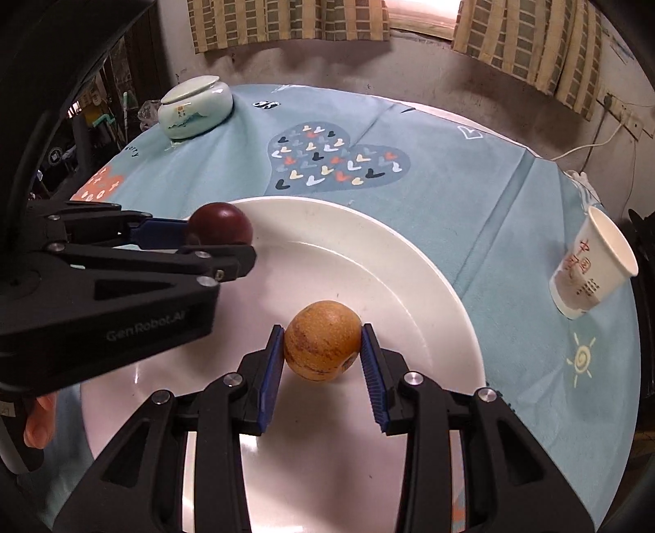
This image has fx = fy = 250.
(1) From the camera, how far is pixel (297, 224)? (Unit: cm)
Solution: 17.9 centimetres
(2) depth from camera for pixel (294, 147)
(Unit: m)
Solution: 0.275 metres
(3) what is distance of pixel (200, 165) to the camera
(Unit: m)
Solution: 0.272 metres
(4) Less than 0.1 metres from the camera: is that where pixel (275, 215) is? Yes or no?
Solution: No
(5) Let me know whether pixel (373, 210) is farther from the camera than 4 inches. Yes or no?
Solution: Yes
